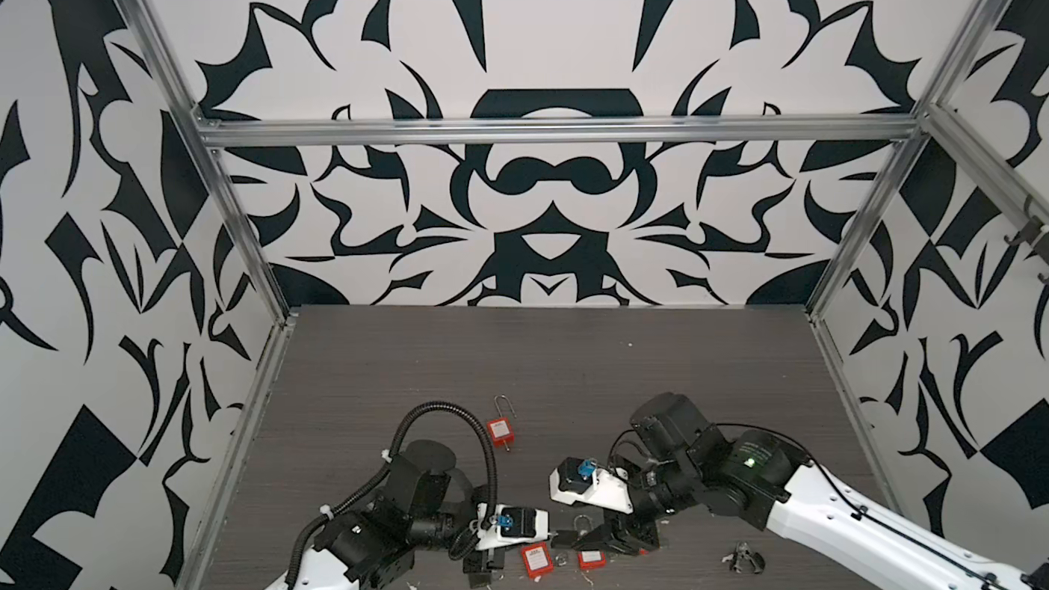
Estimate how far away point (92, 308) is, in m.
0.746
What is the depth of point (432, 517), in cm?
64.0
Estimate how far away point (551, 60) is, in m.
0.896
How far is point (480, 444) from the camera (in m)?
0.580
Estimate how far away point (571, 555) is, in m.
0.894
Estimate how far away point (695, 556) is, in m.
0.887
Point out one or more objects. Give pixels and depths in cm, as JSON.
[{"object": "bunch of keys", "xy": [742, 554], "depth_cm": 88.5}]
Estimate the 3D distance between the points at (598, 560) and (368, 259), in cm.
75.0
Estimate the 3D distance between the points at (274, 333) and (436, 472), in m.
0.846
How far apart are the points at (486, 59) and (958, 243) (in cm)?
79.8
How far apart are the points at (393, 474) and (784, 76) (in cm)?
86.1
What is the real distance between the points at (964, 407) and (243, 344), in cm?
128.0
